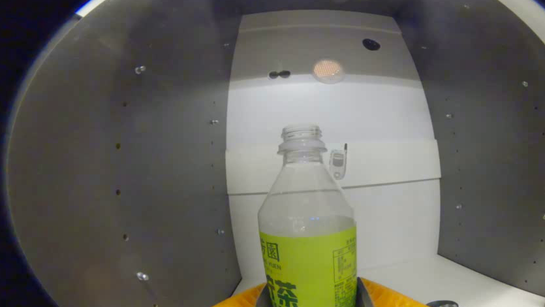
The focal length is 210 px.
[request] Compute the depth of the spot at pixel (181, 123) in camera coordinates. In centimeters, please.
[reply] About 21.2 cm.
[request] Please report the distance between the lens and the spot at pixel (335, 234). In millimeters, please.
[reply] About 102 mm.
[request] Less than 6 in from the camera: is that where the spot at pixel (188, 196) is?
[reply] No.
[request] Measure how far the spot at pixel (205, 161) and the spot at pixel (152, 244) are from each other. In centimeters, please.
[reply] About 15.2 cm.
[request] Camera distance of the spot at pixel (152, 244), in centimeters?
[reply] About 13.5 cm.
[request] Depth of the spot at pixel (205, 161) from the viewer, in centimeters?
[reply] About 27.0 cm.
